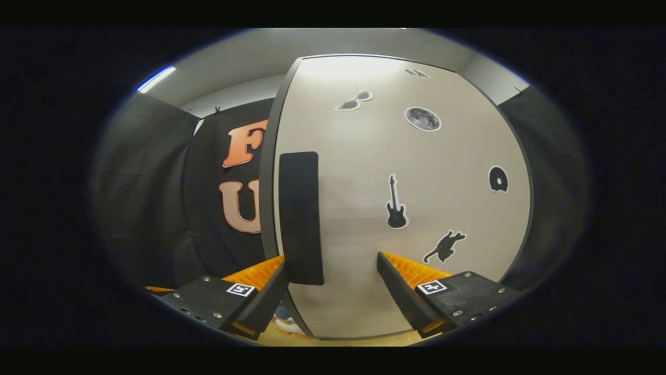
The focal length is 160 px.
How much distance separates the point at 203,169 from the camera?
0.662 metres

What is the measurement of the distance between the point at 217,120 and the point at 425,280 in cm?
129.7

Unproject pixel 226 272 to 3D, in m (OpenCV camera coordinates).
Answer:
(-0.710, 0.544, 0.724)

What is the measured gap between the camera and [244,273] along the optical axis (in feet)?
0.307

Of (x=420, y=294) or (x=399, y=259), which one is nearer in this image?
(x=420, y=294)

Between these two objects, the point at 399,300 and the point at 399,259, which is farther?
the point at 399,259

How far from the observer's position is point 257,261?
26.56 inches

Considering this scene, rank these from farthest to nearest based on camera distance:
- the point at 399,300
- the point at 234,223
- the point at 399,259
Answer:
the point at 234,223 → the point at 399,259 → the point at 399,300

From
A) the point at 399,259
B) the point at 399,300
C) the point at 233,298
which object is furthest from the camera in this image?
the point at 399,259

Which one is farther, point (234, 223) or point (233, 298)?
point (234, 223)

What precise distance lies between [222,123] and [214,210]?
26.38 inches

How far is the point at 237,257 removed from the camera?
0.673m

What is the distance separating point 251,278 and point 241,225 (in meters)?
0.686

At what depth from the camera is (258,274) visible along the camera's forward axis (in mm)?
98

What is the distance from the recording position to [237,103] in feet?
2.454

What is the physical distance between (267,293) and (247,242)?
0.733 meters

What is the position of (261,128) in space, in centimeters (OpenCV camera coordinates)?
(-38.6, -44.0, 69.7)

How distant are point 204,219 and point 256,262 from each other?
0.444m

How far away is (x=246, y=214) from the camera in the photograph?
675 millimetres

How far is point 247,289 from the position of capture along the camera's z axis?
0.218ft

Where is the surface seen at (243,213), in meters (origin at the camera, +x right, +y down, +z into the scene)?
(-0.437, 0.075, 0.668)

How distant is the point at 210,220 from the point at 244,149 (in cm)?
50.3

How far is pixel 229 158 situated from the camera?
64.7cm
